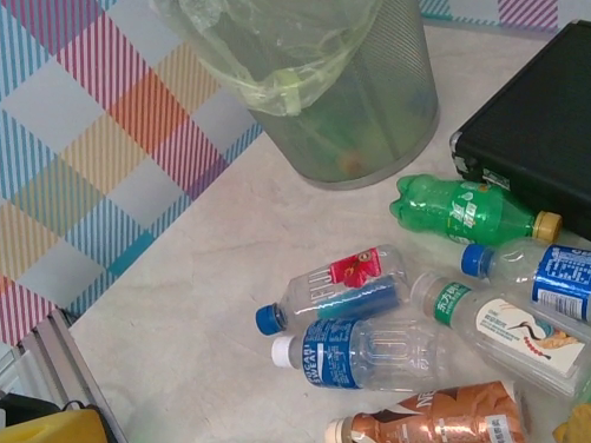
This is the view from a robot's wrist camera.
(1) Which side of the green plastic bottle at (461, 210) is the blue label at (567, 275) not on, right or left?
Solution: left
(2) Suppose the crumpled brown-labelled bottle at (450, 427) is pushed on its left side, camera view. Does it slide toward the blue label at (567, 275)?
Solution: yes
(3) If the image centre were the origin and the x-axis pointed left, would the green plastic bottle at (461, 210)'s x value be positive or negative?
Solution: negative
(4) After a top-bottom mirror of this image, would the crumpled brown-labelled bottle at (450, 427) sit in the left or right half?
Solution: right
